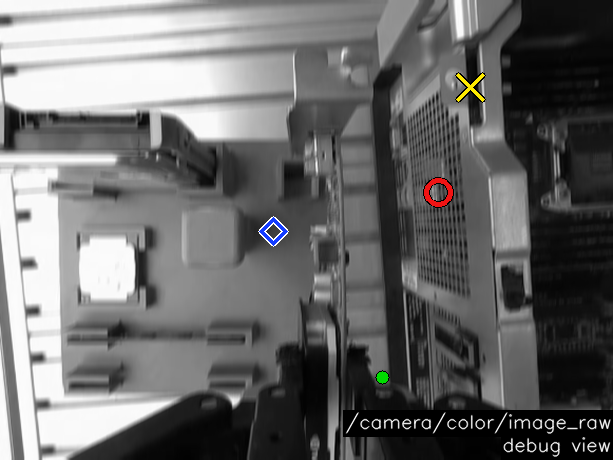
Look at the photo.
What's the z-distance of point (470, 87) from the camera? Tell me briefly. 19.5 centimeters.
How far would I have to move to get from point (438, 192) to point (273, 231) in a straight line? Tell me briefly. About 14.4 centimeters, straight-line.
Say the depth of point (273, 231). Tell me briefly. Maybe 33.9 centimeters.
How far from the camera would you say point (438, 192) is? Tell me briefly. 24.1 centimeters.
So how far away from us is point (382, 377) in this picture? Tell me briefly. Roughly 34.5 centimeters.
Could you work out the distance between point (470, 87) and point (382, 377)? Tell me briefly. Looks like 24.2 centimeters.
